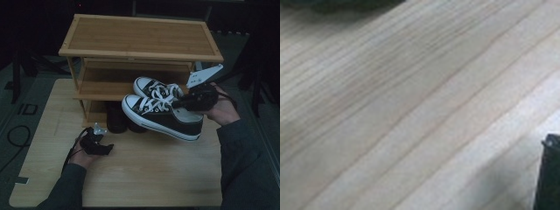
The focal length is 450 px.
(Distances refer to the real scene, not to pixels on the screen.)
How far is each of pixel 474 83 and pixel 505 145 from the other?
1.9cm

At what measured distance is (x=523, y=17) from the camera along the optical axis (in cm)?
13.8

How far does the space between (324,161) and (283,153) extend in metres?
0.011

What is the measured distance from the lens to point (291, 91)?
11.7 cm

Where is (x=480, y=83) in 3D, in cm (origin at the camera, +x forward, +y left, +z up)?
(12.6, -1.6, 0.6)

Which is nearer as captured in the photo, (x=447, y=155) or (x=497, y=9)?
(x=447, y=155)

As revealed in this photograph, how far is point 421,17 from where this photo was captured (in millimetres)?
134

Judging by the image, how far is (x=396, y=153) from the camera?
4.42 inches

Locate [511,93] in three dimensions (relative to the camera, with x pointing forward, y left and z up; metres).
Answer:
(0.125, -0.024, 0.003)

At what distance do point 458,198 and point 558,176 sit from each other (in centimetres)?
3.0

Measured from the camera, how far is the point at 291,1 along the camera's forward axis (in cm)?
10.9

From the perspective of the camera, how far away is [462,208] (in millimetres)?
108

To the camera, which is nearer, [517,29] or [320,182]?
[320,182]

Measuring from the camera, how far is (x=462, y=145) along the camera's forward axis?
116mm

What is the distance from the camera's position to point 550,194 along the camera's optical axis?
0.088 meters

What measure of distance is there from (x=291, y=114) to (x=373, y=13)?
39mm

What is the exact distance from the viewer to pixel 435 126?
4.62 inches

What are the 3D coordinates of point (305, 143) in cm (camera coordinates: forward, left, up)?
(11.0, 2.9, -1.0)

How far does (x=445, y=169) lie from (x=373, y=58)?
3.7 cm

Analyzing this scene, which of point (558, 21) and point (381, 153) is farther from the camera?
point (558, 21)

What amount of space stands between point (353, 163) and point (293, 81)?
2.9 cm
